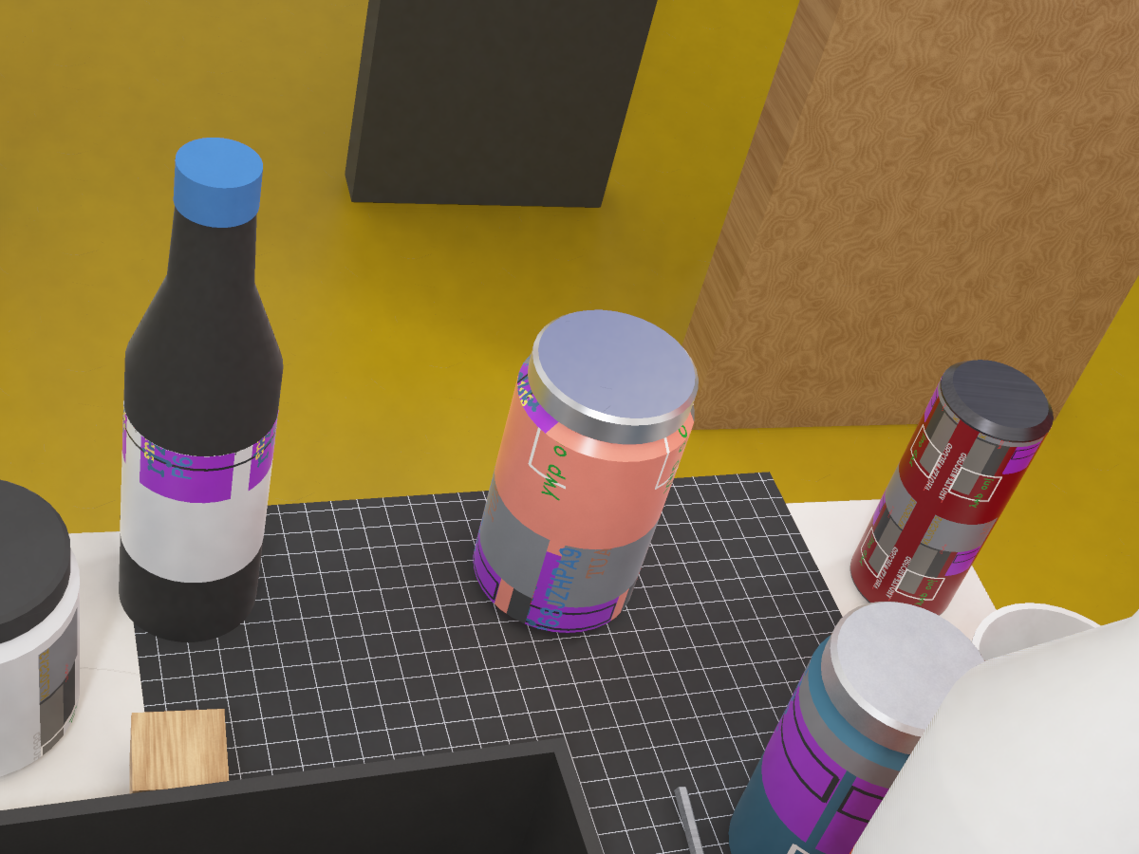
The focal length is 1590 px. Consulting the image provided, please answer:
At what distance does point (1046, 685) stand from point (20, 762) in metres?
0.401

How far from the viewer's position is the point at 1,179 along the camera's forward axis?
88.49 inches

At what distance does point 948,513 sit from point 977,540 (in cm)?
2.7

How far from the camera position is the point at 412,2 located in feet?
7.099

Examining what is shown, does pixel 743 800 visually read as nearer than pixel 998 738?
No

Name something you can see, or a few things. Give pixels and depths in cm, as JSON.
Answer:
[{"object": "can", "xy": [951, 485], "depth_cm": 72.2}, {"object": "jar", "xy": [584, 469], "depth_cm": 65.7}]

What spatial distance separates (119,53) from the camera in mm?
2536

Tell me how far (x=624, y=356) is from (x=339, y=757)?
20.6 centimetres

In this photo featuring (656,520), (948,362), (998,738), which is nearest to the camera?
(998,738)

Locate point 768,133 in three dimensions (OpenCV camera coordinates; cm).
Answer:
(23.8, -35.2, 190.4)

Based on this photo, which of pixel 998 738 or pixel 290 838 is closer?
pixel 998 738

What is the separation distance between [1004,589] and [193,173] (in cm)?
170.7

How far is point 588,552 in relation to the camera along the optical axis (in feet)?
2.267

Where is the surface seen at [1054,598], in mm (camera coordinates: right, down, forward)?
(635, 225, 2083)

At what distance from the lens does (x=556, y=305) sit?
2.307 metres

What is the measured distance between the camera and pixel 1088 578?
2.124m

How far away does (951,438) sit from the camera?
0.711m

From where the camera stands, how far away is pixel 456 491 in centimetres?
199.5
